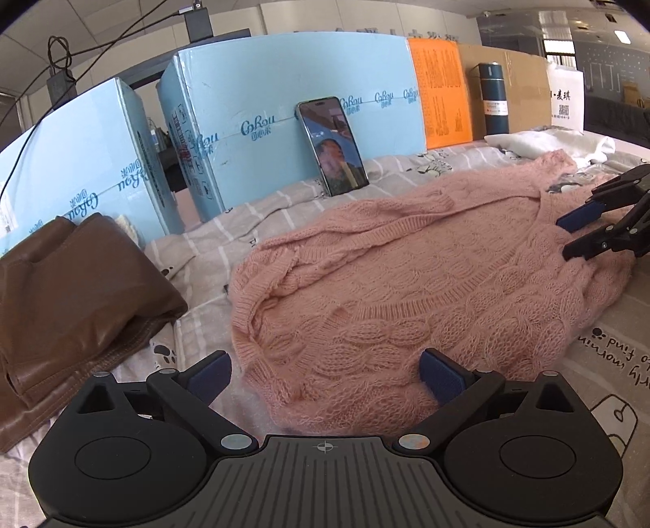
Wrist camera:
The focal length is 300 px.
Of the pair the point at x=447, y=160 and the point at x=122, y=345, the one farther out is the point at x=447, y=160.
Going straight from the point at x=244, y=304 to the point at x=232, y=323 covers 1.6 cm.
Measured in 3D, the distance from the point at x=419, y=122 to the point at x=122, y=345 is 64.3 cm.
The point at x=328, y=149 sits 42.0 cm from the camera.
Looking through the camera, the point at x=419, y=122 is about 56.4 cm away.
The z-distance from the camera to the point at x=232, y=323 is 20.4 cm.
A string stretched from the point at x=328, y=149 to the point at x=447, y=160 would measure 20.3 cm.
